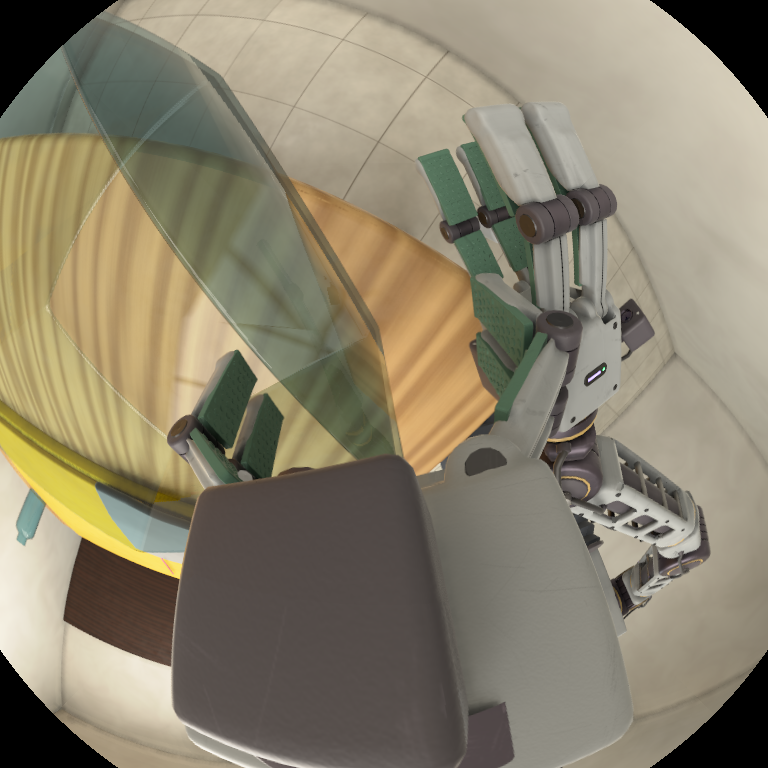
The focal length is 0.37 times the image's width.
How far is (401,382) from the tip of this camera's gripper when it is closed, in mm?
181

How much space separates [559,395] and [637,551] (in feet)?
8.01

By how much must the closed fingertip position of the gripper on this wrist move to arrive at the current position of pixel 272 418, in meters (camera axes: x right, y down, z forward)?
(-0.050, 0.033, 0.007)

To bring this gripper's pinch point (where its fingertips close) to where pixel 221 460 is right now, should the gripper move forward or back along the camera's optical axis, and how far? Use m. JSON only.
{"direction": "back", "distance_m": 0.061}

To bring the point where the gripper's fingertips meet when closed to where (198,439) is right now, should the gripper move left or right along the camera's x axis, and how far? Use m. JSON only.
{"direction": "left", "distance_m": 0.053}

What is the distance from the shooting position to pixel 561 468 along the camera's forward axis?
0.553 ft

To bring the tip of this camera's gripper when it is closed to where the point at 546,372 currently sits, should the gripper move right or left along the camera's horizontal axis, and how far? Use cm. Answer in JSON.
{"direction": "right", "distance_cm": 5.4}

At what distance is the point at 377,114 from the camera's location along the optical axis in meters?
0.59

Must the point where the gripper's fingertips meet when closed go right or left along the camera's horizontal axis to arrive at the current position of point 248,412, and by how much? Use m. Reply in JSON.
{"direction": "left", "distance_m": 0.060}

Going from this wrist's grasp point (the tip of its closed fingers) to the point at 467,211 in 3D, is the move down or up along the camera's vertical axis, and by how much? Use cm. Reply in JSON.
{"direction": "up", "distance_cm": 8.7}

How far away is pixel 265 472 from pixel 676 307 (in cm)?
190.8

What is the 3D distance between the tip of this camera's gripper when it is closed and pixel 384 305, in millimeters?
131

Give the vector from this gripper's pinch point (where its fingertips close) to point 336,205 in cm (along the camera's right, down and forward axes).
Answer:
(-2.8, -12.8, 5.6)

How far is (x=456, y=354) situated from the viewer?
0.30 m

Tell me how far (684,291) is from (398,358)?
1.52 metres

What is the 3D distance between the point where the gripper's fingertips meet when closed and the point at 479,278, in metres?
0.06

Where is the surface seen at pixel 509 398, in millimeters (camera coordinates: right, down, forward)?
(29, 3, 60)

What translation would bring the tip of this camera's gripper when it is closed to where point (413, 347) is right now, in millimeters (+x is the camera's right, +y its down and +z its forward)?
(40, -23, 150)

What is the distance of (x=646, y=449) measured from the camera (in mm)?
1455

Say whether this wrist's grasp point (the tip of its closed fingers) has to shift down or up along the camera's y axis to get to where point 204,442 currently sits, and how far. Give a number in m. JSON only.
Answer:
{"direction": "down", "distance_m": 0.033}
